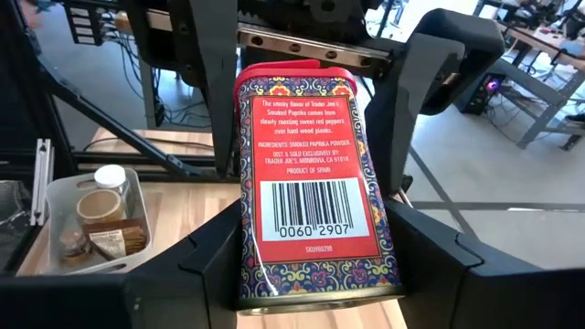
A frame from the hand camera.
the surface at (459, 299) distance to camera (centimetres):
6.5
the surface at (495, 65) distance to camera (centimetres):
286.2
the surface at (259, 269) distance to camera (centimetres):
7.5
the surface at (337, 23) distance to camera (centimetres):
14.9
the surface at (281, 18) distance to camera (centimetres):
14.7
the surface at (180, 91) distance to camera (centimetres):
246.4
